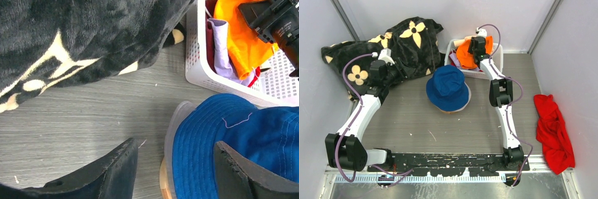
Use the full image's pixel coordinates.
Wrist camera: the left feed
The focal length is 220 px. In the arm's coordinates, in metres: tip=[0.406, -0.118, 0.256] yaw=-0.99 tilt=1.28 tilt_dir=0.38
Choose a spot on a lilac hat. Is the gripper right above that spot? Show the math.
Lilac hat: pixel (219, 51)
Spot straight below the gripper: (89, 174)
Gap right in the picture: about 0.183 m
Gap up in the picture: about 0.230 m
Picture right, in the arm's axes = (cos(yaw), sin(yaw)) = (cos(-0.99), sin(-0.99)) = (0.549, -0.836)
Picture up, in the arm's axes = (-sin(yaw), cos(yaw)) = (0.836, 0.549)
Move = gap right * picture right + gap up * picture up = 0.183 * (0.549, -0.836) + 0.230 * (0.836, 0.549) = (0.293, -0.027) m
New position = tip + move = (0.406, -0.118) + (0.293, -0.027) = (0.699, -0.145) m
Distance to move = sqrt(0.293^2 + (-0.027)^2) = 0.294 m
Lined up (within 0.02 m)? 0.294 >= 0.02, so no
